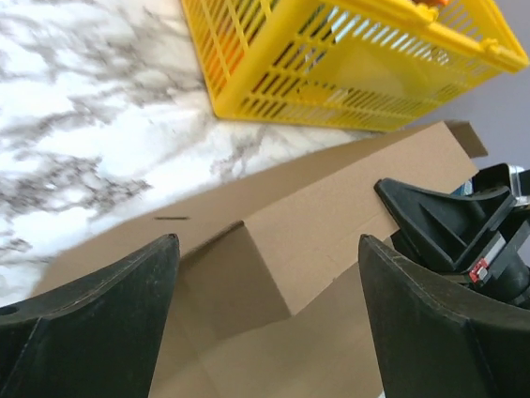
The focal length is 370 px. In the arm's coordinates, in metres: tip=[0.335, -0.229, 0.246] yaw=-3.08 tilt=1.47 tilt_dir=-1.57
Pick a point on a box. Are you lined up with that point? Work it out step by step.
Box: pixel (266, 335)
Going straight down, the gripper lands at: (130, 341)
Offset right in the picture ≈ 0.135 m
Offset up in the picture ≈ 0.021 m
Picture right, in the arm's axes = (cos(yaw), sin(yaw)) = (cos(-3.08), sin(-3.08)) = (-0.998, -0.062)
Picture up, in the arm's axes = (-sin(yaw), cos(yaw)) = (0.062, -0.998)
Move = offset right · picture right + offset up · picture up = 0.135 · (-0.998, -0.062) + 0.021 · (0.062, -0.998) = (-0.133, -0.029) m
New position = tip + move = (0.335, -0.229) + (-0.133, -0.029) = (0.202, -0.258) m
Length of the move = √((-0.133)² + (-0.029)²) = 0.136 m
Lined up (within 0.02 m)? 0.136 ≥ 0.02, so no
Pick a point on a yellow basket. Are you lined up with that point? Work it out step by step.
Yellow basket: pixel (309, 46)
Going straight down, the gripper lands at: (130, 341)
Offset right in the picture ≈ 0.075 m
Offset up in the picture ≈ 0.260 m
Picture right, in the arm's axes = (cos(yaw), sin(yaw)) = (cos(-3.08), sin(-3.08)) = (-0.998, -0.062)
Picture up, in the arm's axes = (-sin(yaw), cos(yaw)) = (0.062, -0.998)
Move = offset right · picture right + offset up · picture up = 0.075 · (-0.998, -0.062) + 0.260 · (0.062, -0.998) = (-0.059, -0.264) m
New position = tip + move = (0.335, -0.229) + (-0.059, -0.264) = (0.276, -0.493) m
Length of the move = √((-0.059)² + (-0.264)²) = 0.271 m
Lined up (within 0.02 m)? 0.271 ≥ 0.02, so no
